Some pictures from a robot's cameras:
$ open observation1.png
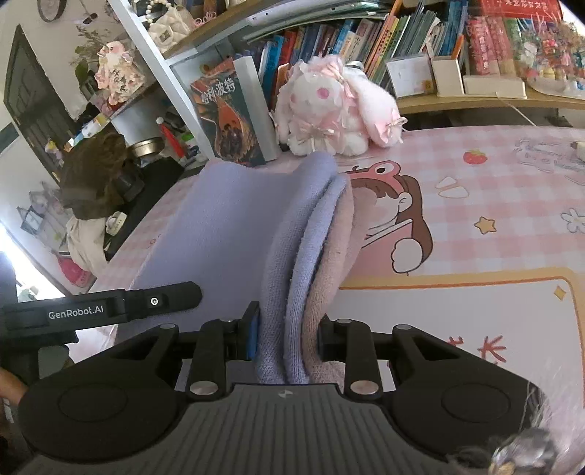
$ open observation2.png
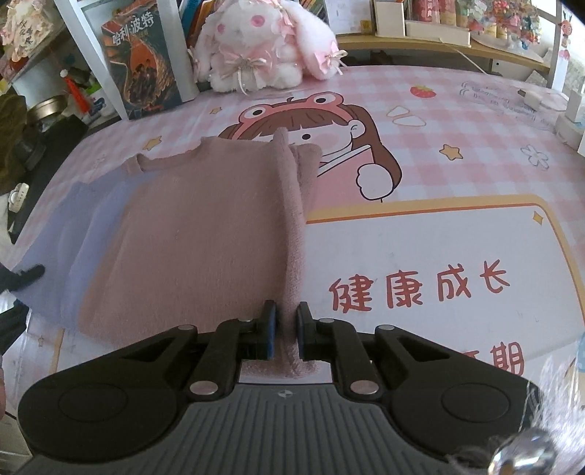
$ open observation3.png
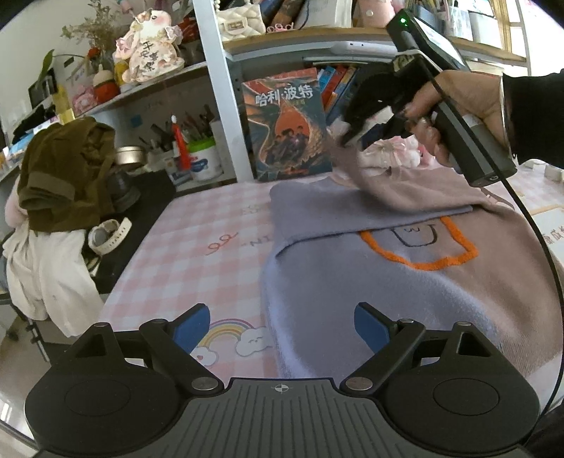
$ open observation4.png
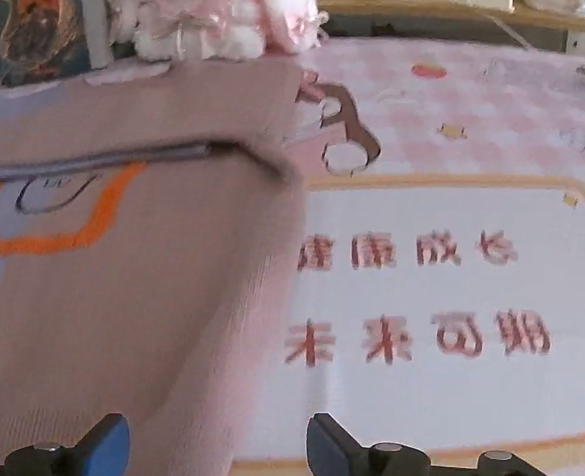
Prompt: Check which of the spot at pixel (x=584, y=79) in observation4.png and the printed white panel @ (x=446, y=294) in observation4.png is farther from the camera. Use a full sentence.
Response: Of the spot at pixel (x=584, y=79) in observation4.png and the printed white panel @ (x=446, y=294) in observation4.png, the camera is farther from the spot at pixel (x=584, y=79) in observation4.png.

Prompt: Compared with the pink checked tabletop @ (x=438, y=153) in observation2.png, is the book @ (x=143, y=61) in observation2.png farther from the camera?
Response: Yes.

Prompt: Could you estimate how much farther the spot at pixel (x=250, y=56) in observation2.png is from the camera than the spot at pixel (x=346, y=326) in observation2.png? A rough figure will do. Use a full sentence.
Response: Relative to the camera, the spot at pixel (x=250, y=56) in observation2.png is deeper than the spot at pixel (x=346, y=326) in observation2.png by 24 centimeters.

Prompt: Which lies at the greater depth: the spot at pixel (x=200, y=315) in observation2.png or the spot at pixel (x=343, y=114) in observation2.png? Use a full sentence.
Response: Between the spot at pixel (x=200, y=315) in observation2.png and the spot at pixel (x=343, y=114) in observation2.png, the one lying at greater depth is the spot at pixel (x=343, y=114) in observation2.png.

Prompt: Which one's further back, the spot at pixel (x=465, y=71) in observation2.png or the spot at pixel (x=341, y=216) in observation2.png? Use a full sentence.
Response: Of the spot at pixel (x=465, y=71) in observation2.png and the spot at pixel (x=341, y=216) in observation2.png, the one with the larger depth is the spot at pixel (x=465, y=71) in observation2.png.

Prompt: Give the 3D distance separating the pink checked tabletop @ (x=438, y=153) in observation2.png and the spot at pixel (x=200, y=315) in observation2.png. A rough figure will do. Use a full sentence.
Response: Going straight from the pink checked tabletop @ (x=438, y=153) in observation2.png to the spot at pixel (x=200, y=315) in observation2.png covers 26 centimeters.

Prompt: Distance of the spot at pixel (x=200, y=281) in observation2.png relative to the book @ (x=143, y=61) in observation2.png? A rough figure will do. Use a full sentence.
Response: Taking depth into account, the book @ (x=143, y=61) in observation2.png and the spot at pixel (x=200, y=281) in observation2.png are 44 centimeters apart.

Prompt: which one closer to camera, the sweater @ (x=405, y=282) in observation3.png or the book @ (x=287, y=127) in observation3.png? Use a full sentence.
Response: Out of the sweater @ (x=405, y=282) in observation3.png and the book @ (x=287, y=127) in observation3.png, closest to the camera is the sweater.

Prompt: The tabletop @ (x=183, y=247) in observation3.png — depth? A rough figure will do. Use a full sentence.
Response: The depth of the tabletop @ (x=183, y=247) in observation3.png is 40 centimeters.

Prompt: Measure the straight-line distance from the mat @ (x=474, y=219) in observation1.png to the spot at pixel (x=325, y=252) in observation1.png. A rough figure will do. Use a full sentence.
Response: The segment joining the mat @ (x=474, y=219) in observation1.png and the spot at pixel (x=325, y=252) in observation1.png has a length of 22 centimeters.

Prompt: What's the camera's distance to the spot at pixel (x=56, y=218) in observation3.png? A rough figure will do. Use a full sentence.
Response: The distance from the camera to the spot at pixel (x=56, y=218) in observation3.png is 37 centimeters.

